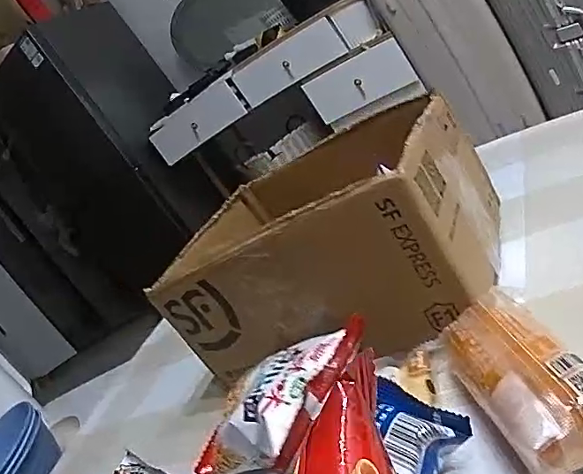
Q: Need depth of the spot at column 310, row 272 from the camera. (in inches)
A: approximately 12.5 in
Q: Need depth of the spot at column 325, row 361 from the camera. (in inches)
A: approximately 10.7 in
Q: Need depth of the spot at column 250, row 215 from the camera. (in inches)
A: approximately 20.1 in
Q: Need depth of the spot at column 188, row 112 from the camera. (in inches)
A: approximately 82.9 in
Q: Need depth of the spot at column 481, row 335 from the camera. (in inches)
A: approximately 9.6 in
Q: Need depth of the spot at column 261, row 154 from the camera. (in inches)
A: approximately 84.2 in
